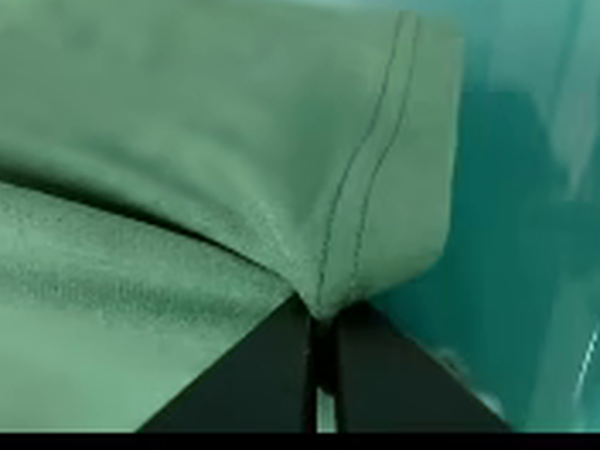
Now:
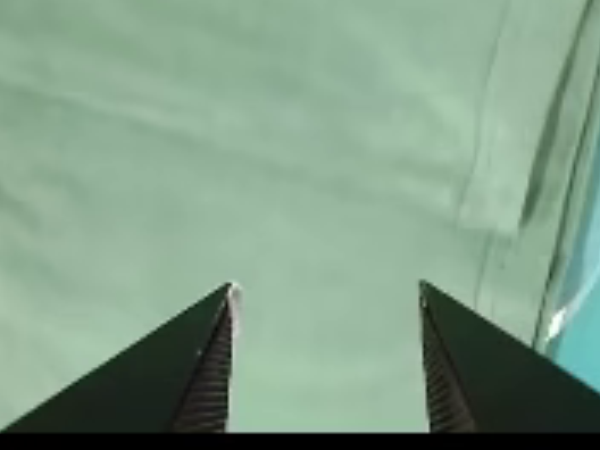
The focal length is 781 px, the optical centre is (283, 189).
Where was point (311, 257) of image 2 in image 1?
hidden
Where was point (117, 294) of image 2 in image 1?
hidden
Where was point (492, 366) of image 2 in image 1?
on the gripper
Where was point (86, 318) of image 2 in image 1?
hidden
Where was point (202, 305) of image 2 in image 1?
on the gripper
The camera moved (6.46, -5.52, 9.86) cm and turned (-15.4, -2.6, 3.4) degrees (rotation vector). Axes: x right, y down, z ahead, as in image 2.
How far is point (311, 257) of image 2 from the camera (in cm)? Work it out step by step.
In image 1: hidden, so can't triangulate
Estimated depth ≈ 30.6 cm
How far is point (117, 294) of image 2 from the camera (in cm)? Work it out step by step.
In image 1: hidden, so can't triangulate
Estimated depth ≈ 34.8 cm
